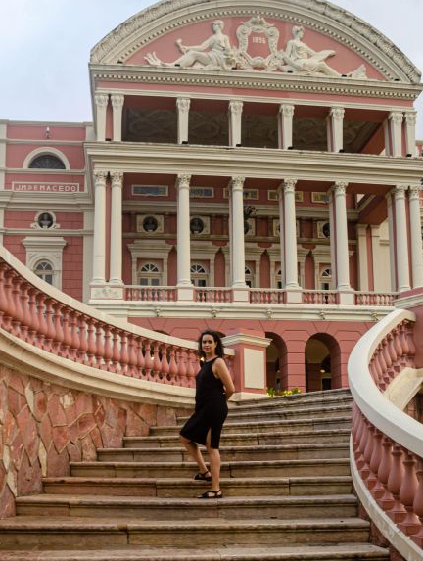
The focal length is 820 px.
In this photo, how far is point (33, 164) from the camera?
3163 centimetres

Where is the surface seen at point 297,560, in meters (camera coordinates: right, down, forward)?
(0.61, 1.99, 5.81)

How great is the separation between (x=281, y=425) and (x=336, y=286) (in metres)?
18.8

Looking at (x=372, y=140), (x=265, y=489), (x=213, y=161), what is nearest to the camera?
(x=265, y=489)

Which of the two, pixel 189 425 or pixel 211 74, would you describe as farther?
pixel 211 74

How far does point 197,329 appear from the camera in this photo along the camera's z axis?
25691mm

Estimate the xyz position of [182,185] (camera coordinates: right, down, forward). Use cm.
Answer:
(-97, -318, 2742)

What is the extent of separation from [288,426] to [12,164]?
2435cm

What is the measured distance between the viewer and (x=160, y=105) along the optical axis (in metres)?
28.6

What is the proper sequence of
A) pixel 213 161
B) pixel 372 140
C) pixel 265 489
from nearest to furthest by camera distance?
1. pixel 265 489
2. pixel 213 161
3. pixel 372 140

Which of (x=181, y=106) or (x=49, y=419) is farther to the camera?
(x=181, y=106)

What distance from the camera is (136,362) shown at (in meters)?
10.6

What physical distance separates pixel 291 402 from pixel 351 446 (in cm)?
369

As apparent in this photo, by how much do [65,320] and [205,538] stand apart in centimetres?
352

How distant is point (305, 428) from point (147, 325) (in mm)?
16478

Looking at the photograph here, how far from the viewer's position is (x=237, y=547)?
20.4 ft

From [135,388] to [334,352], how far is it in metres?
17.6

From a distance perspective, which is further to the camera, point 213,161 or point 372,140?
point 372,140

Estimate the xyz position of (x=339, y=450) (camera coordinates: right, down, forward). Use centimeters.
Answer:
(124, 165, 794)

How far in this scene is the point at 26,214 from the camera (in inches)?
1212

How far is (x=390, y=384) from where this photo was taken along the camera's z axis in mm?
9999

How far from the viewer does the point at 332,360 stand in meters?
27.4

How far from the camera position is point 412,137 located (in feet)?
96.7
